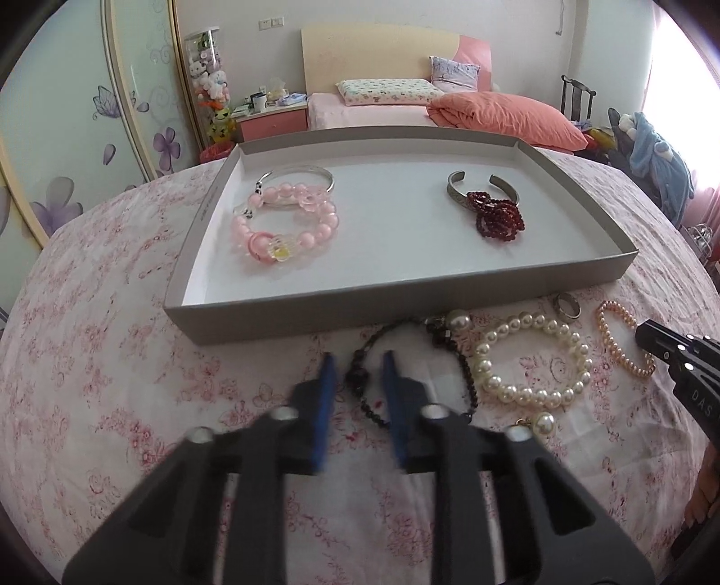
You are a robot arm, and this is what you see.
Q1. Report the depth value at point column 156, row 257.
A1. 0.182 m.

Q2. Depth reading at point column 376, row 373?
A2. 0.126 m.

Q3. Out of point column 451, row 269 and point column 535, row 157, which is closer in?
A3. Point column 451, row 269.

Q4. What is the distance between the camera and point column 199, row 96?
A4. 1.292 m.

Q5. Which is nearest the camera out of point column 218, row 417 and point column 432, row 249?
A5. Point column 218, row 417.

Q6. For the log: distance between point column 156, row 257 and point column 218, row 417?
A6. 0.152 m.

